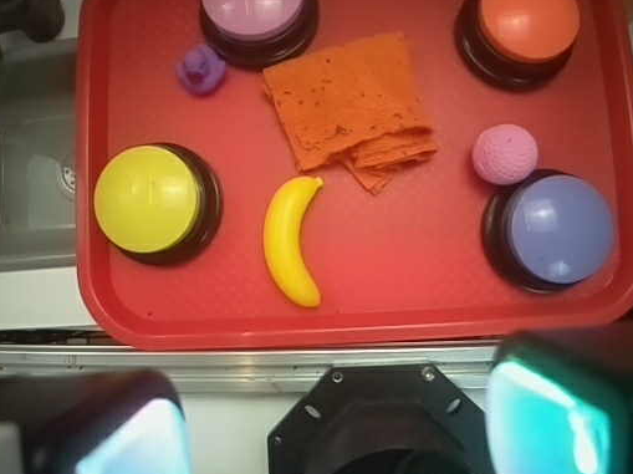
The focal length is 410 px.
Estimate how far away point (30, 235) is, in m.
0.284
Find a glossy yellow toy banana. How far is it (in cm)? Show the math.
Location: (291, 240)
Endpoints: (290, 298), (293, 178)
Span in the image = sqrt((293 - 290)**2 + (298 - 178)**2) = 120 px
Real span ~ 8.0 cm
Distance from the camera = focal length * real span / span in the image = 410 * 8.0 / 120 = 27.3 cm
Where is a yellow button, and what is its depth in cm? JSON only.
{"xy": [149, 198], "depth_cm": 25.3}
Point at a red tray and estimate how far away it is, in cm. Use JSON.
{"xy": [377, 301], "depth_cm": 28.4}
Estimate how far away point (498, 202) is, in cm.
27.8
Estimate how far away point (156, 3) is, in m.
0.291
